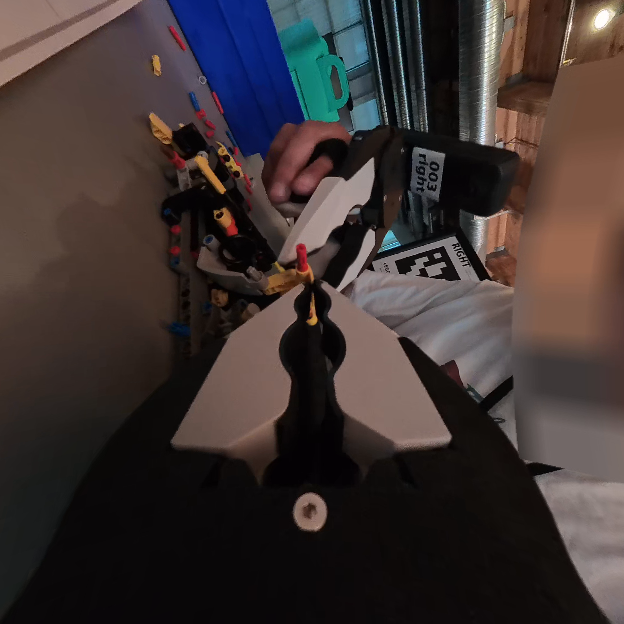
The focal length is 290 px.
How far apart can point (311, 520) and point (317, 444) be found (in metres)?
0.194

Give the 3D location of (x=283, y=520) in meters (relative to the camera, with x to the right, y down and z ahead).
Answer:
(-0.005, 0.035, 0.049)

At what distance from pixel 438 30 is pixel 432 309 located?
563.8cm

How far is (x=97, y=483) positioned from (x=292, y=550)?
1.62 inches

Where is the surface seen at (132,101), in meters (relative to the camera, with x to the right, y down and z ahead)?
(-0.113, -0.134, 0.186)

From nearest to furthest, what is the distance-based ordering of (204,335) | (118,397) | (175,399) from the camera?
(175,399)
(118,397)
(204,335)

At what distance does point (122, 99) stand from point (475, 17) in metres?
3.999

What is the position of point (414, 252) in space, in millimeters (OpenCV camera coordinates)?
(323, -186, 896)

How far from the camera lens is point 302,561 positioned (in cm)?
4.4

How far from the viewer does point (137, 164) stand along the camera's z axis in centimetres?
16.8

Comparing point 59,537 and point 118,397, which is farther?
point 118,397

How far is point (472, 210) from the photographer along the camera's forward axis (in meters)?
0.221

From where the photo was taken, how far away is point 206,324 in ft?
0.523

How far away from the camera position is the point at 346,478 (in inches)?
9.15

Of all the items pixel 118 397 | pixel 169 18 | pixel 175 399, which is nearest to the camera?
pixel 175 399

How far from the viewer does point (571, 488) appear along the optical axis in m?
0.275

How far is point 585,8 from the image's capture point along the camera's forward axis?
8.104 feet

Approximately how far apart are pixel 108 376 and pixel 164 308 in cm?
5.0

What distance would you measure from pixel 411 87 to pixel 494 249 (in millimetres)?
3087

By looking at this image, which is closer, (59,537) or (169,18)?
(59,537)

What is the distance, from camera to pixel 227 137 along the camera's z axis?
378 millimetres

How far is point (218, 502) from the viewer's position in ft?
0.169
